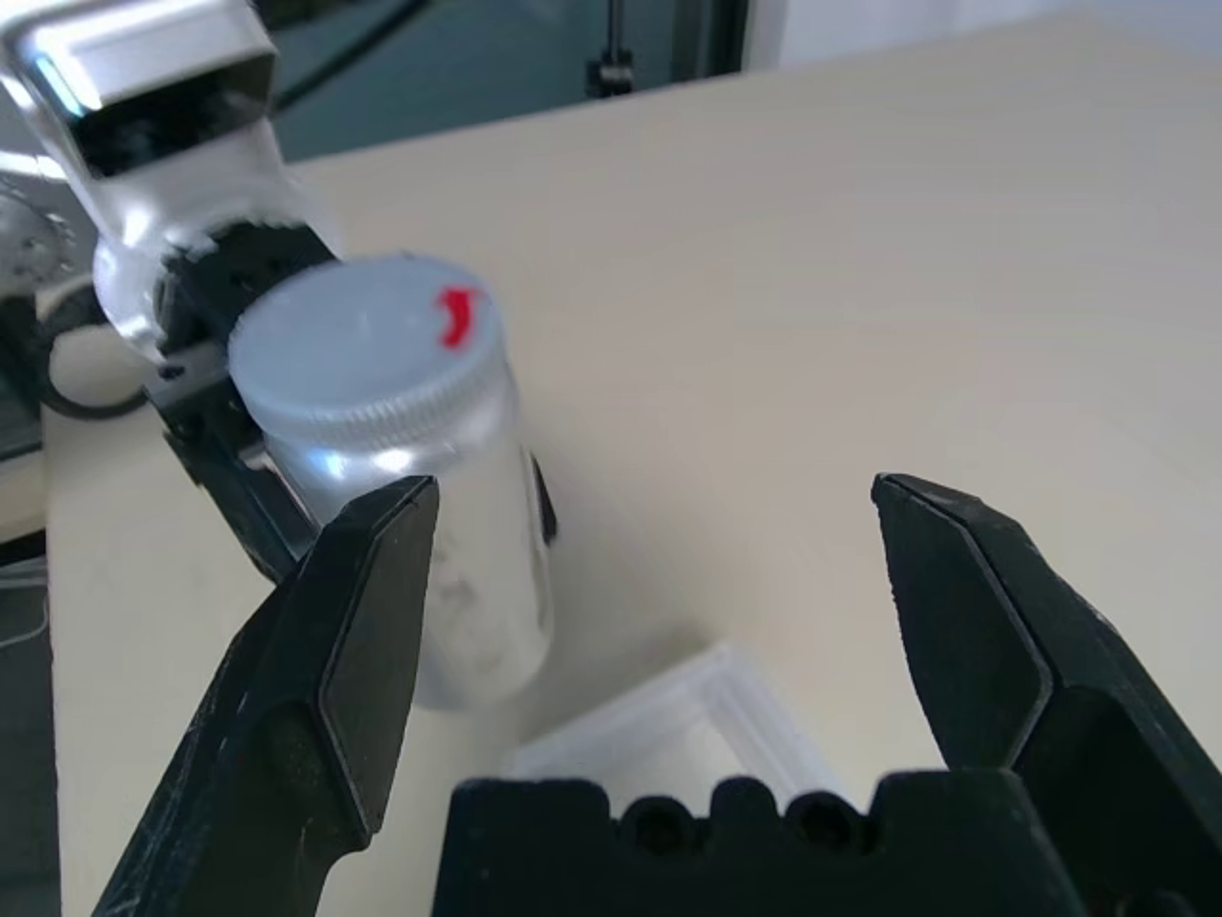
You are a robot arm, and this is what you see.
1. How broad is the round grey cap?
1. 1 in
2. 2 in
2
